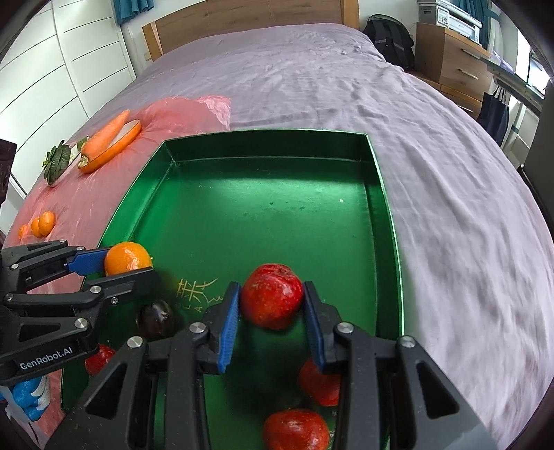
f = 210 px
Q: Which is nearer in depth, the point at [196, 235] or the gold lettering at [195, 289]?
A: the gold lettering at [195, 289]
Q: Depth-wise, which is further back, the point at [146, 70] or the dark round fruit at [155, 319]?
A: the point at [146, 70]
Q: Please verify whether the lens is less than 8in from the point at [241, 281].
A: yes
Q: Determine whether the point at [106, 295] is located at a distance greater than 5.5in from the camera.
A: no
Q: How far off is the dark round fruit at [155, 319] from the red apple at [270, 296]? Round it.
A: 3in
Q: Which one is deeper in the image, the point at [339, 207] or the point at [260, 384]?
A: the point at [339, 207]
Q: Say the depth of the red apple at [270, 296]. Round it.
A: 4in
